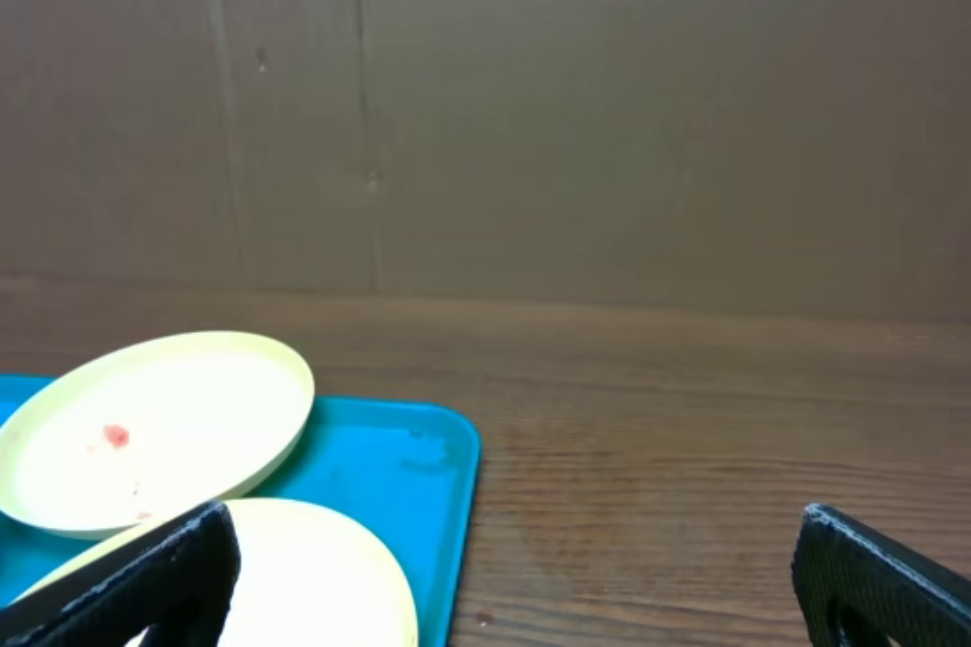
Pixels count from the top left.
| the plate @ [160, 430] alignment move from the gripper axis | 0.240 meters to the left, 0.159 meters down |
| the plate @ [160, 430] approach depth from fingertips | 0.253 meters |
